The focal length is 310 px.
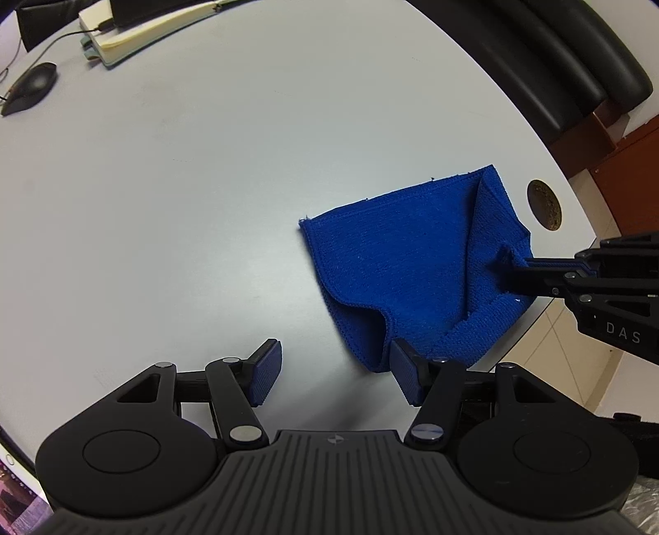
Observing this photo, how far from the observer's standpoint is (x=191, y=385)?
0.089 metres

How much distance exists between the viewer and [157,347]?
0.165 metres

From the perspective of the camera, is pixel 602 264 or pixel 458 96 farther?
pixel 458 96

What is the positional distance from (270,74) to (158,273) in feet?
0.603

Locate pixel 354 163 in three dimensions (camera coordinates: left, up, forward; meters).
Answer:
(-0.011, 0.078, 0.216)

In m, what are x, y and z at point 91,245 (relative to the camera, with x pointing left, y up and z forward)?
(0.174, 0.018, 0.167)

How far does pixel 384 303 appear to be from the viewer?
0.623 ft

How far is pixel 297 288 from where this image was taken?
0.190m

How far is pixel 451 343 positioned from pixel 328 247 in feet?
0.318

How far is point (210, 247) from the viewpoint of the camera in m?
0.184

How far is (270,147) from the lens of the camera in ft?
0.675

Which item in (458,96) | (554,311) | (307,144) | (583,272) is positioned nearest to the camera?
(583,272)

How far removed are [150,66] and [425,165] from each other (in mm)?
268

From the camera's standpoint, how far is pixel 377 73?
0.794 ft

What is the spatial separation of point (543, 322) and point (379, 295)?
135.8 cm

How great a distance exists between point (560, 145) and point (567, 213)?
121.9cm

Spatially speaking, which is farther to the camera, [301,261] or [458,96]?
[458,96]

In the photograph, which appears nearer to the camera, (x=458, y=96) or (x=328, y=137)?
(x=328, y=137)

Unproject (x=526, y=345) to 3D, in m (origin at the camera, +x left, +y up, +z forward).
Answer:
(-0.801, -0.318, 1.129)

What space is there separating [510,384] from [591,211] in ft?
6.688

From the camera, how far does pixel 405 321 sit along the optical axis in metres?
0.183

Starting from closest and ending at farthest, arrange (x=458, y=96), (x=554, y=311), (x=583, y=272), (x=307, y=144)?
1. (x=583, y=272)
2. (x=307, y=144)
3. (x=458, y=96)
4. (x=554, y=311)

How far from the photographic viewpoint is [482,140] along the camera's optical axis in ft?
0.818
